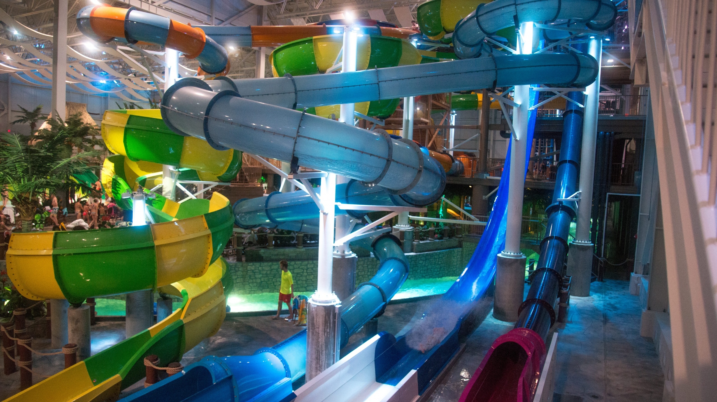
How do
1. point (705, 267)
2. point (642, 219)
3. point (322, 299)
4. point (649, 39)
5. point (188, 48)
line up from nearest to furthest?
point (705, 267) < point (649, 39) < point (322, 299) < point (188, 48) < point (642, 219)

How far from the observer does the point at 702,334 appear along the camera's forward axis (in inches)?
53.0

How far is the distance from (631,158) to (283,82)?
13758mm

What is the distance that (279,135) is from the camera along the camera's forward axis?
3.91 meters

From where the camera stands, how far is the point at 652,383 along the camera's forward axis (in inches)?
210

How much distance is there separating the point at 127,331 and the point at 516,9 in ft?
21.5

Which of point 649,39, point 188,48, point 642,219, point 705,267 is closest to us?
point 705,267

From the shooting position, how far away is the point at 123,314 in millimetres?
8188

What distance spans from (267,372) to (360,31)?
14.1 ft

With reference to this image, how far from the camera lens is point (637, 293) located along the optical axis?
912cm

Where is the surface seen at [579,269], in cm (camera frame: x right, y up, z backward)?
(427, -132, -887)

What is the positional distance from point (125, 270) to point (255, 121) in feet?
6.93

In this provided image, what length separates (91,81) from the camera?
21.6 metres

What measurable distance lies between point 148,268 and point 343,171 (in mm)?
2314

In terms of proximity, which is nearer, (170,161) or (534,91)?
(170,161)

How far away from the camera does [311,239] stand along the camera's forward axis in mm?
12273

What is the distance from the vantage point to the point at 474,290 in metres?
7.70

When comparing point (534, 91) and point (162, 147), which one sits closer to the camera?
point (162, 147)

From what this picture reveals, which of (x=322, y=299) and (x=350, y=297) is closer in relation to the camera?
(x=322, y=299)

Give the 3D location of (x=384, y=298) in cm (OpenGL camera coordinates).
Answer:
(38, -144, -674)

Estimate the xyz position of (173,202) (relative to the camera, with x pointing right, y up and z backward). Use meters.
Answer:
(-2.89, -0.02, -7.18)

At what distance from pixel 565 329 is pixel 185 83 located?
634 centimetres

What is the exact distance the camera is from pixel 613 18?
20.2ft
